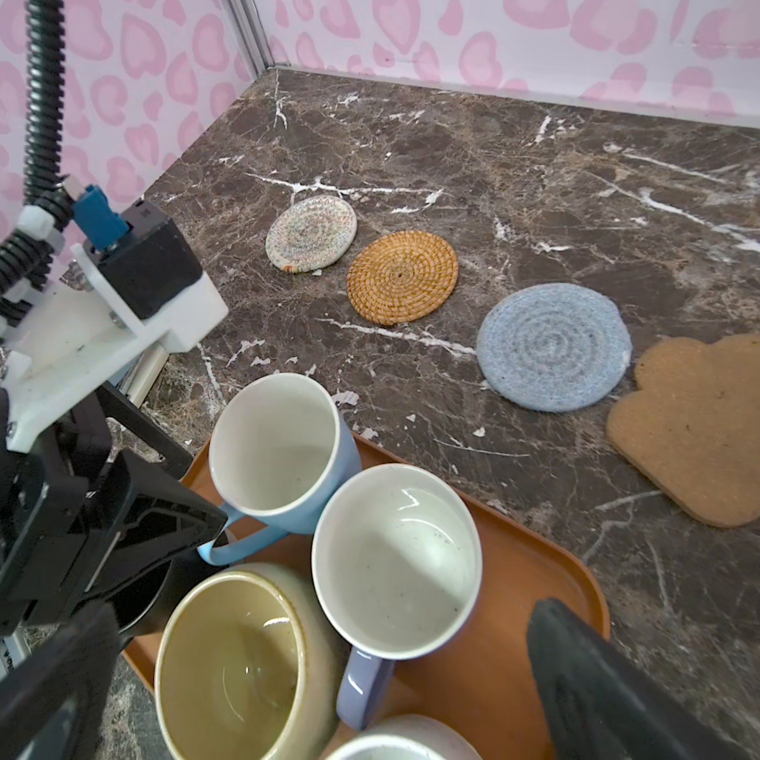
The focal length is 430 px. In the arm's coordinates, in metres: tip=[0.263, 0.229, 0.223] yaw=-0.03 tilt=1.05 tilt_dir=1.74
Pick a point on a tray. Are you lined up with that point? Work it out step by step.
Tray: at (468, 684)
Going straight down, the gripper lands at: (406, 642)
Error right in the image: about 0.022 m
Error up in the image: about -0.018 m
Image right, in the arm's axes = (cos(yaw), sin(yaw)) = (cos(-0.03), sin(-0.03)) = (1.000, -0.030)
Image up, in the arm's axes = (-sin(yaw), cos(yaw)) = (0.030, 1.000)
Move = error right * image right + error up * image up = 0.022 * (1.000, -0.030) + (-0.018) * (0.030, 1.000) = (0.021, -0.019) m
New position = tip + move = (0.263, 0.229) + (0.021, -0.019) = (0.284, 0.210) m
Distance to move = sqrt(0.021^2 + (-0.019)^2) = 0.028 m
Lined up (within 0.02 m)? 0.028 >= 0.02, so no
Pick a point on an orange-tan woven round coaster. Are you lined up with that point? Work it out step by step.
Orange-tan woven round coaster: at (405, 270)
Going straight down, the gripper lands at: (406, 642)
Error right in the image: about 0.020 m
Error up in the image: about 0.292 m
Image right, in the arm's axes = (cos(yaw), sin(yaw)) = (cos(-0.03), sin(-0.03)) = (1.000, -0.030)
Image up, in the arm's axes = (-sin(yaw), cos(yaw)) = (0.030, 1.000)
Move = error right * image right + error up * image up = 0.020 * (1.000, -0.030) + 0.292 * (0.030, 1.000) = (0.029, 0.291) m
New position = tip + move = (0.263, 0.229) + (0.029, 0.291) = (0.292, 0.520) m
Distance to move = sqrt(0.029^2 + 0.291^2) = 0.292 m
Lined up (within 0.02 m)? 0.292 >= 0.02, so no
